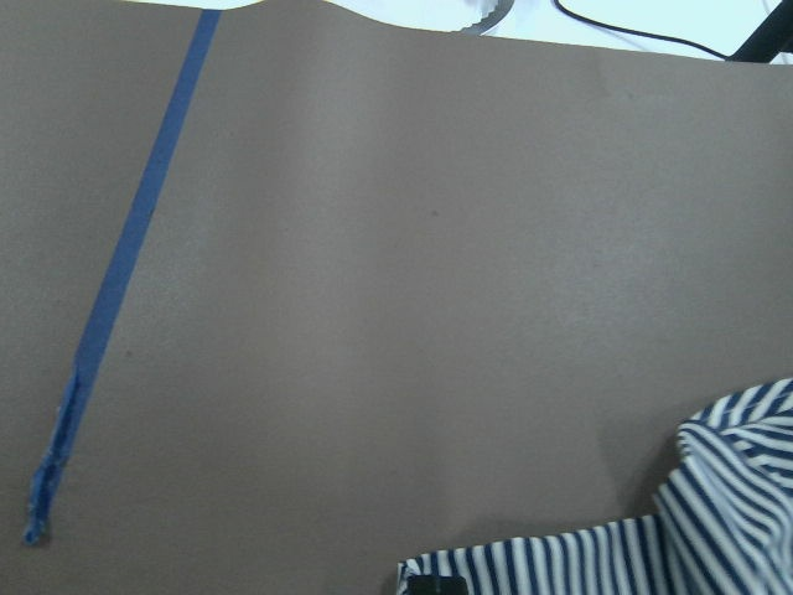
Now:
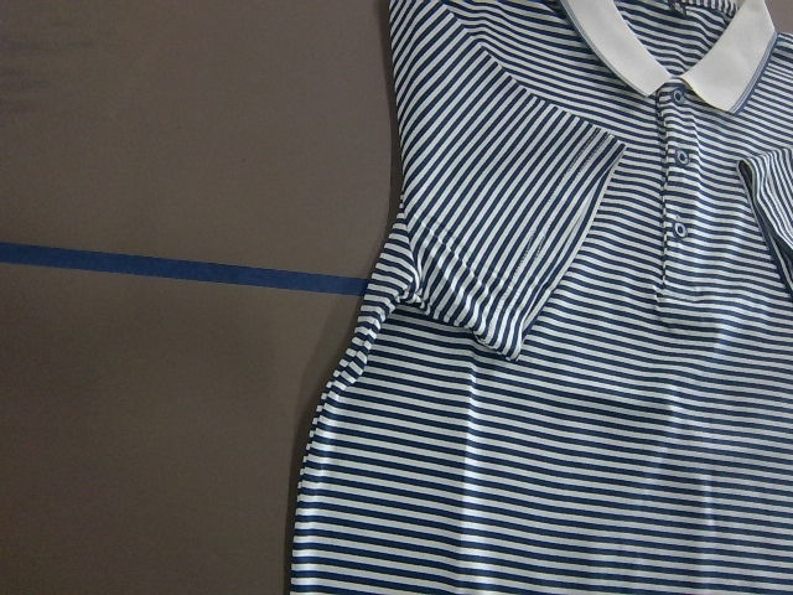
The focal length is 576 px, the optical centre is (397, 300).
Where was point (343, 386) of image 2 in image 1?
out of view
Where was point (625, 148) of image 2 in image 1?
out of view
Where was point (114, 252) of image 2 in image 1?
out of view
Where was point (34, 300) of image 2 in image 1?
out of view
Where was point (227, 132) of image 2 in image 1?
out of view
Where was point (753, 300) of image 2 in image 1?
out of view
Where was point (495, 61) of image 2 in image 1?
out of view
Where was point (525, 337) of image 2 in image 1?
out of view
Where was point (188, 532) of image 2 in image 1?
out of view
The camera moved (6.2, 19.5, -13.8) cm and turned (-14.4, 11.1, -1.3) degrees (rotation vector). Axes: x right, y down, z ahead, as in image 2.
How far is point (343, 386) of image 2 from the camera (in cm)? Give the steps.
Same point in image 1: out of view, so can't triangulate
Estimated depth ~ 28.6 cm
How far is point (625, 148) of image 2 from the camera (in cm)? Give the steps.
Same point in image 1: out of view, so can't triangulate
Estimated depth ~ 36.5 cm
